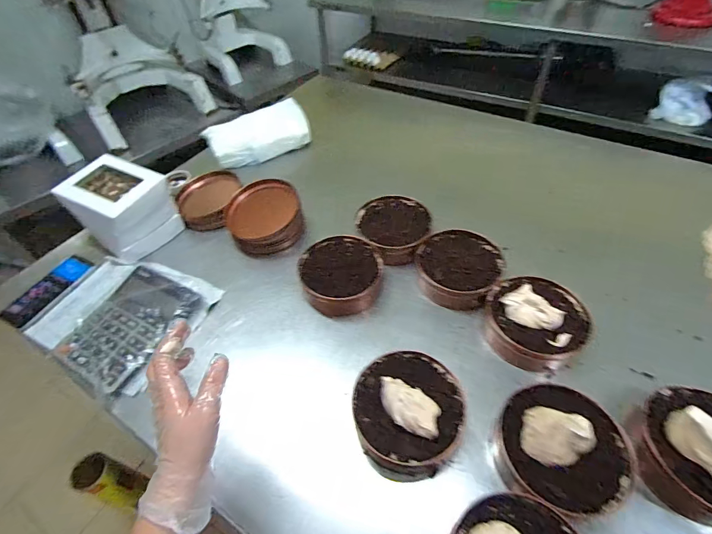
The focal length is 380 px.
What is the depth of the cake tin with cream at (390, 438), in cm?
50.6
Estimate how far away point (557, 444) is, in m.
0.43
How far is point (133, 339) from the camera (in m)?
0.62
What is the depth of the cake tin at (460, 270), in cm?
68.6
